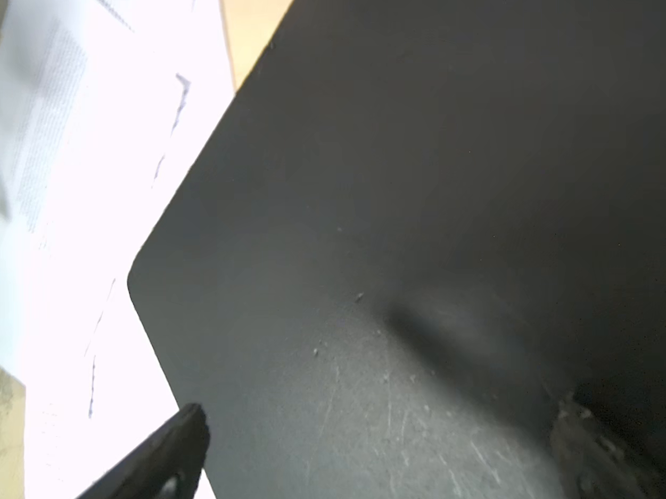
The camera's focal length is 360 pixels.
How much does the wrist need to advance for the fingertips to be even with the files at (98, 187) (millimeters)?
About 160 mm.
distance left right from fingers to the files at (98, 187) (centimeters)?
It comes to 18.2 cm to the left.
